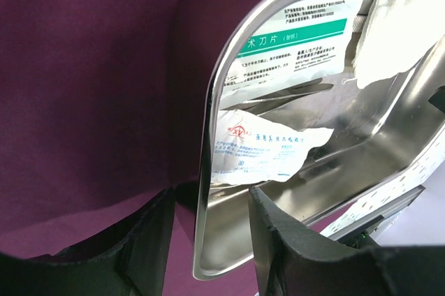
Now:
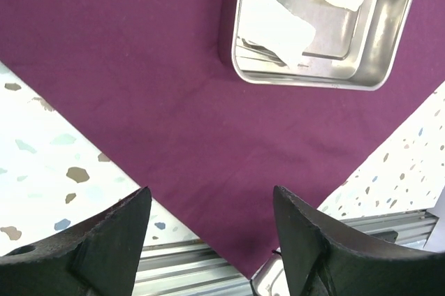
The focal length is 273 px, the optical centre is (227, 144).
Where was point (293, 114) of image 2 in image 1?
hidden
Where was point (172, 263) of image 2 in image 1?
out of view
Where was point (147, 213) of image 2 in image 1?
on the gripper
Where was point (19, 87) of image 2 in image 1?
out of view
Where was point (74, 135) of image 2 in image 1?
out of view
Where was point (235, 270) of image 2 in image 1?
out of view
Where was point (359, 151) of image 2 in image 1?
hidden
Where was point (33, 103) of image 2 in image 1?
out of view
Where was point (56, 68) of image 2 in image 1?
out of view
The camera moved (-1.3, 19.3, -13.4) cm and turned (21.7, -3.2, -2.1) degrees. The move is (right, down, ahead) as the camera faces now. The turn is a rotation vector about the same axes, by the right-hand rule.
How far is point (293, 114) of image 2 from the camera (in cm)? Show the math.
Match in image 1: hidden, so can't triangulate
Estimated depth ~ 35.9 cm
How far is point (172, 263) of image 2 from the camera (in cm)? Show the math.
Match in image 1: out of view, so can't triangulate
Estimated depth ~ 36.1 cm
